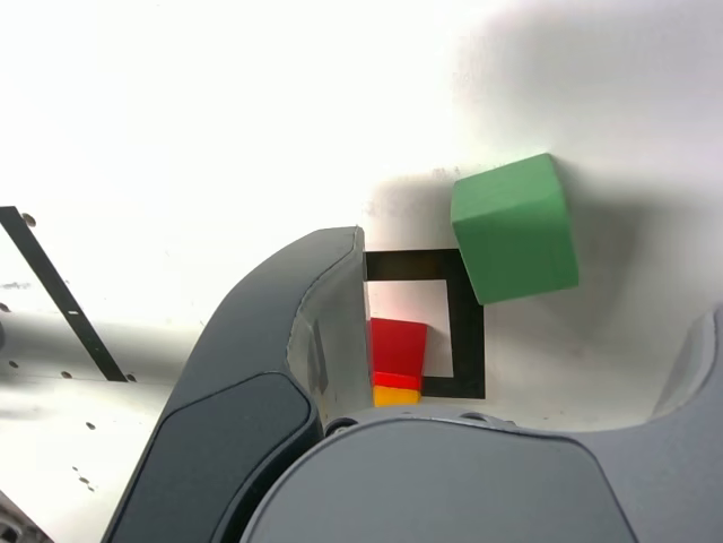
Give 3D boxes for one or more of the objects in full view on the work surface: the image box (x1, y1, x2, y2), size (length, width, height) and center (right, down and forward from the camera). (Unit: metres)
green block: [451, 154, 578, 304]; [0.042, 0.039, 0.040]; [0.062, -0.019, 0.181] m

